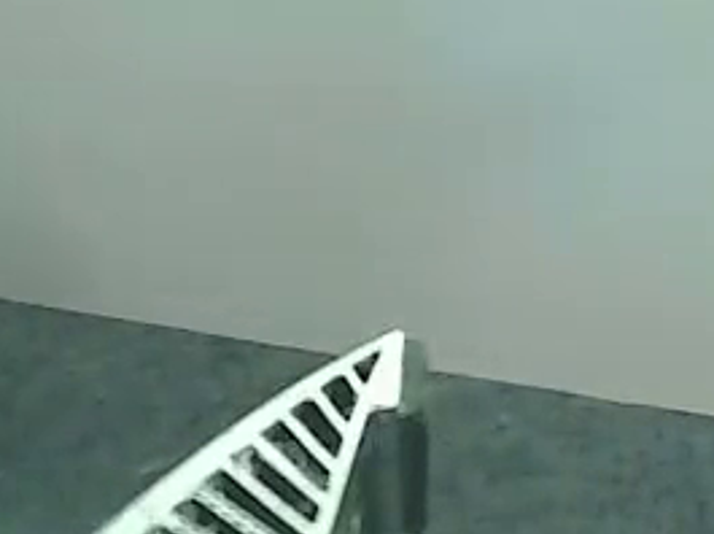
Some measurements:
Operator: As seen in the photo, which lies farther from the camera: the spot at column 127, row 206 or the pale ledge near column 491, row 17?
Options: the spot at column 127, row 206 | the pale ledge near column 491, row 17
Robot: the spot at column 127, row 206
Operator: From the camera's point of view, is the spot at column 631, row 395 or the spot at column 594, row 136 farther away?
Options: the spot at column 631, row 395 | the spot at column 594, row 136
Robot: the spot at column 631, row 395
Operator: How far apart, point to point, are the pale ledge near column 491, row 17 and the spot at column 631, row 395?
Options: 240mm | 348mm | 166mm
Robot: 166mm
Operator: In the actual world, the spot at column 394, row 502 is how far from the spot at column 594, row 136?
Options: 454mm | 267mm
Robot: 267mm
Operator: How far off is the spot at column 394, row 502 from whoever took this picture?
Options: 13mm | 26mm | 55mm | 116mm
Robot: 116mm
